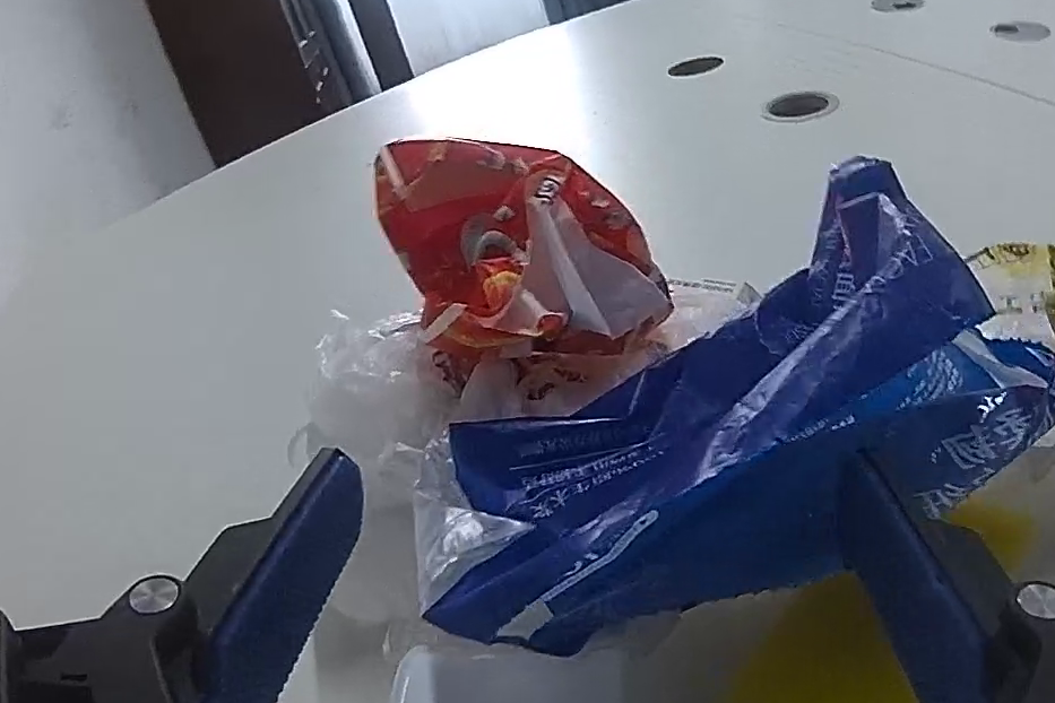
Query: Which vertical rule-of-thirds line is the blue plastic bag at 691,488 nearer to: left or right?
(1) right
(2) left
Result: (1)
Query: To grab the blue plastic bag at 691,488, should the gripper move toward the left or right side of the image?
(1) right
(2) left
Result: (1)
